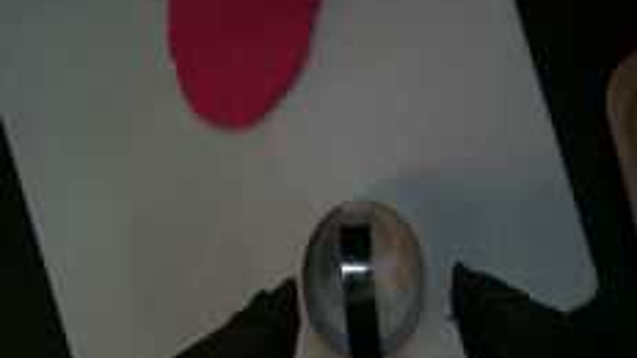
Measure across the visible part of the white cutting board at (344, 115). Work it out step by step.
Actual size: about 26.8 cm
Opposite edges: (32, 207), (529, 61)
Size in the image = sqrt((529 - 32)^2 + (207 - 61)^2) = 518 px
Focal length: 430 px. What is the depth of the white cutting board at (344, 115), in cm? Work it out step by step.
Depth = focal length * actual size / size in the image = 430 * 26.8 / 518 = 22.2 cm
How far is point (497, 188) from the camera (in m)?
0.22
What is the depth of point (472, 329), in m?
0.13
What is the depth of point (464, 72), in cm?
22.0
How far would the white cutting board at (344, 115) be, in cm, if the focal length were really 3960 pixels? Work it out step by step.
Depth = focal length * actual size / size in the image = 3960 * 26.8 / 518 = 204.9 cm
